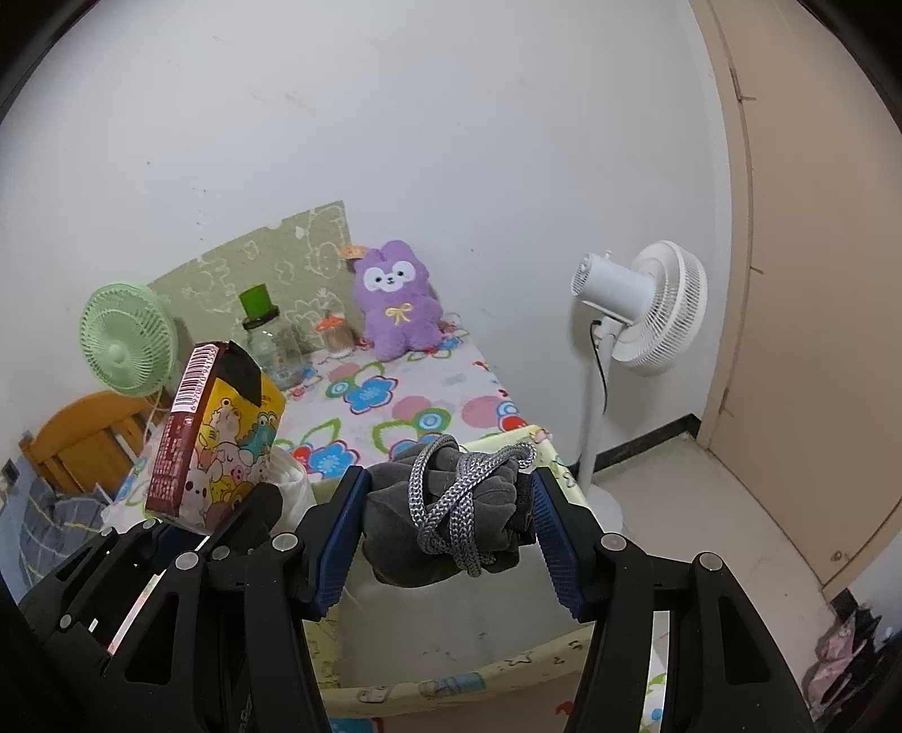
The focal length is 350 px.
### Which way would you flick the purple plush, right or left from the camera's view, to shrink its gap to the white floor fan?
Right.

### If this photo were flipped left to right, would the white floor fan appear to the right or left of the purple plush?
Left.

